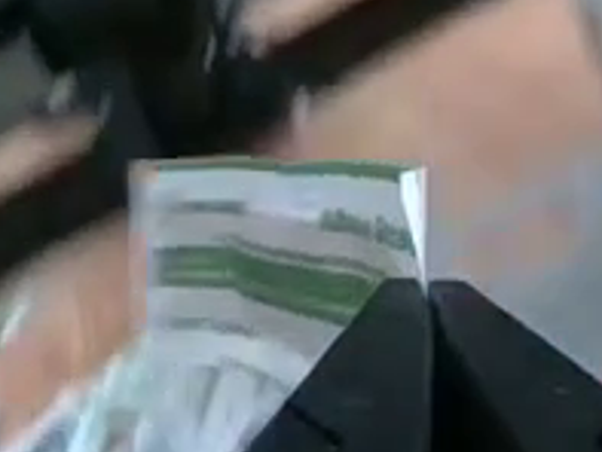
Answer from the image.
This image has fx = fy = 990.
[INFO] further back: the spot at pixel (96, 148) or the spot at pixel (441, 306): the spot at pixel (96, 148)
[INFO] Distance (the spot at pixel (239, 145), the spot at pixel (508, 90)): 18cm
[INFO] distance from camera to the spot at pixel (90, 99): 75cm
